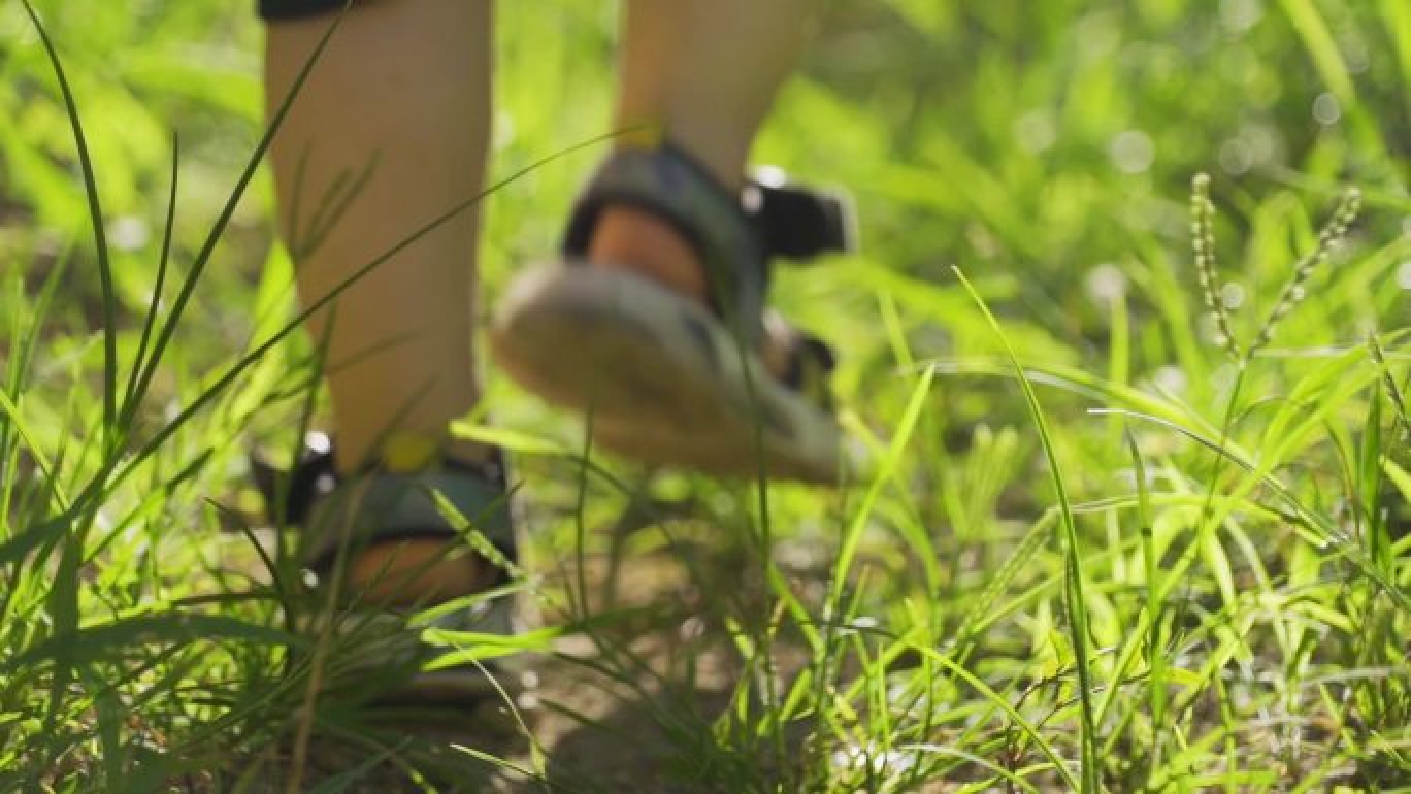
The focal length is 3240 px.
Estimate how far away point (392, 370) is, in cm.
123.4
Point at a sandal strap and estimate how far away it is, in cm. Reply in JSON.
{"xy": [716, 223], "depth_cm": 140.6}
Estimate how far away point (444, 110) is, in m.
1.24
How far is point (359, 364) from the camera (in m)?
1.23
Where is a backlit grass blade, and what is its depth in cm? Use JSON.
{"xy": [159, 279], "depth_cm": 102.8}
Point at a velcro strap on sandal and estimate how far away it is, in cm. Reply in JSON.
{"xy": [409, 512], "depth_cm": 122.1}
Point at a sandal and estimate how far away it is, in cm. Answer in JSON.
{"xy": [677, 339], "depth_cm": 135.7}
